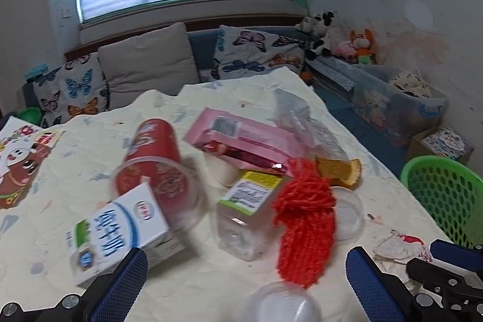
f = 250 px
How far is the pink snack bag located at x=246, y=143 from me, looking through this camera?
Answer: Approx. 24.4cm.
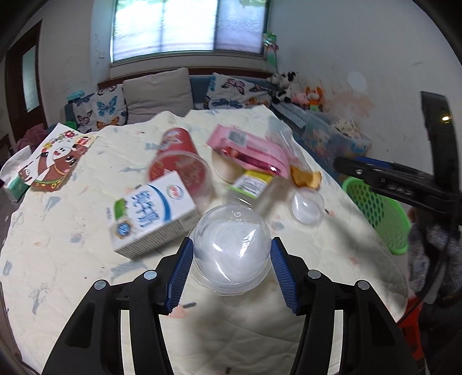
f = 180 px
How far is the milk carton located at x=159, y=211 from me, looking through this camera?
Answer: Approx. 18.2cm.
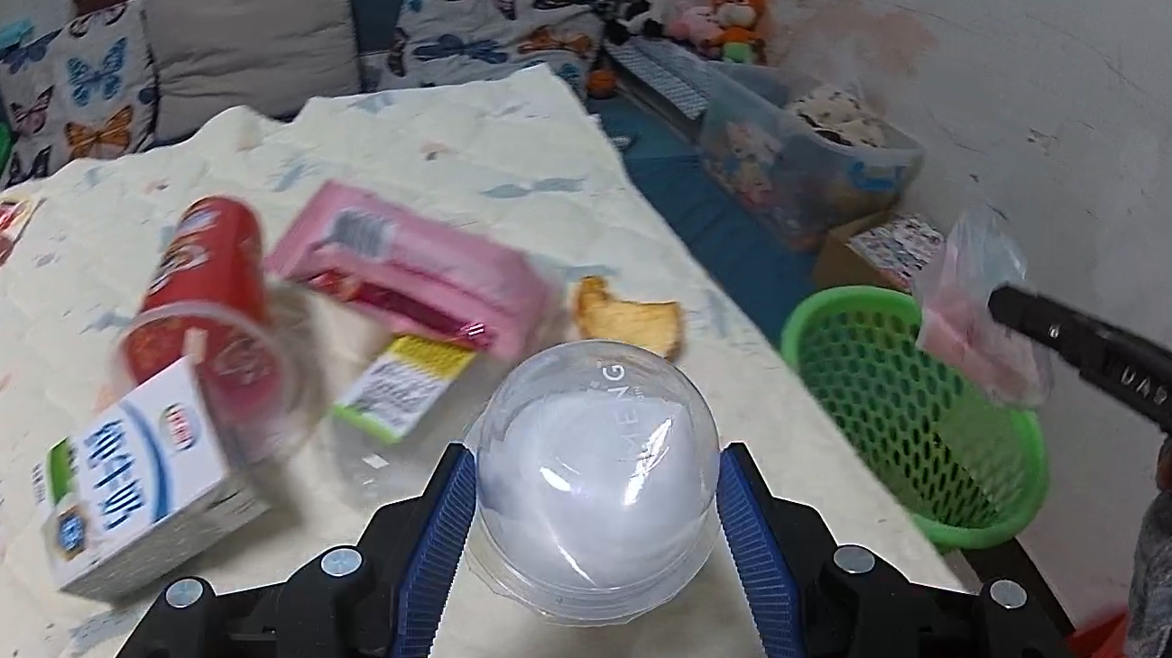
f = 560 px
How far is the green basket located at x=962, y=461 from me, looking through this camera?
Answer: Approx. 45.0cm.
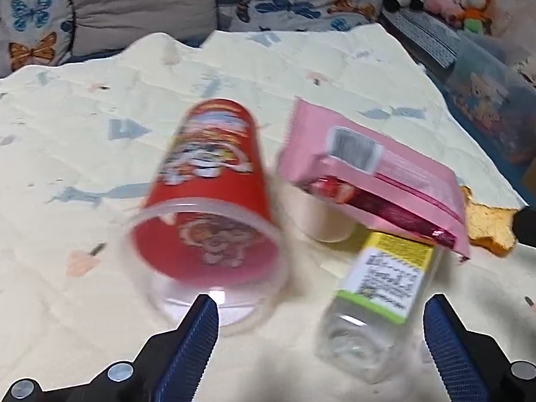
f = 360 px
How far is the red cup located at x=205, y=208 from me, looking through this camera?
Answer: Approx. 15.1cm.
